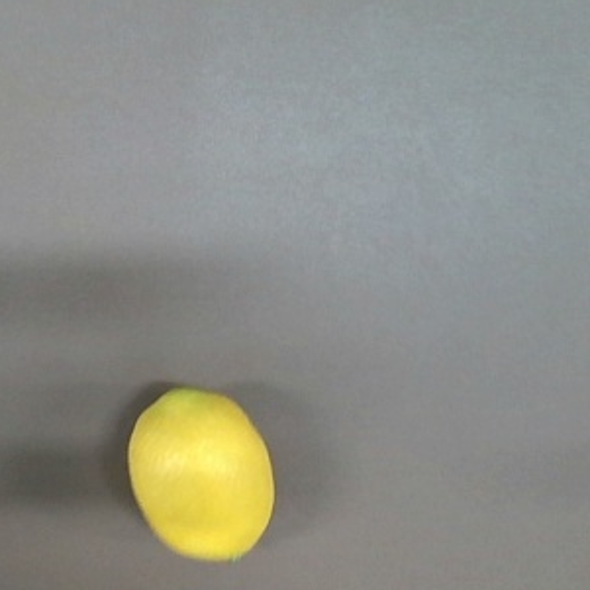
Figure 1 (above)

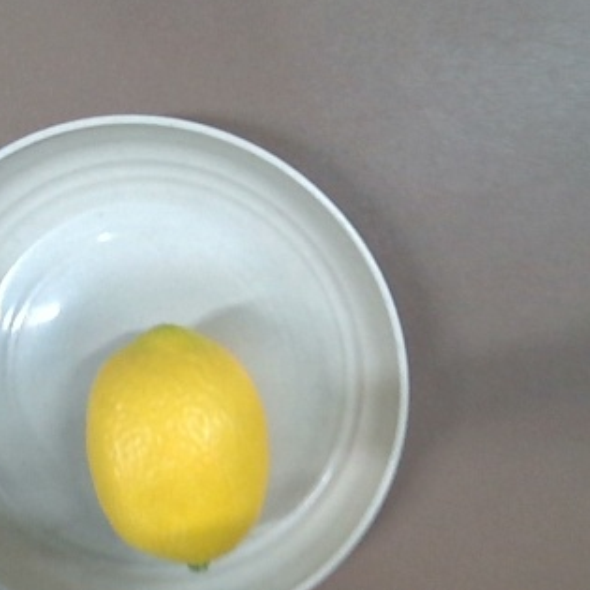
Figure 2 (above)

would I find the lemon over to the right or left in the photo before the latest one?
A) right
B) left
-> B
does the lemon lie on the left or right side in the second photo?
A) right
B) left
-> B
